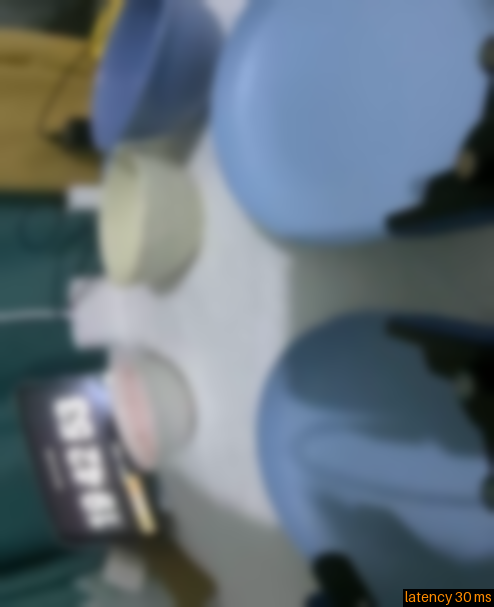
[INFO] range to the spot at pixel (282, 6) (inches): 7
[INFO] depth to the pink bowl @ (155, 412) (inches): 12
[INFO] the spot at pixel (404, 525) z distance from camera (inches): 7
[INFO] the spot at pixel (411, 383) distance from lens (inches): 6
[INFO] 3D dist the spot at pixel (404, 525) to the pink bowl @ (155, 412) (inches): 8
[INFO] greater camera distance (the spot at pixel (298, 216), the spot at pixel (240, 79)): spot at pixel (240, 79)
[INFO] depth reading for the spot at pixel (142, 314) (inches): 17
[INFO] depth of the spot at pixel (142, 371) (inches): 12
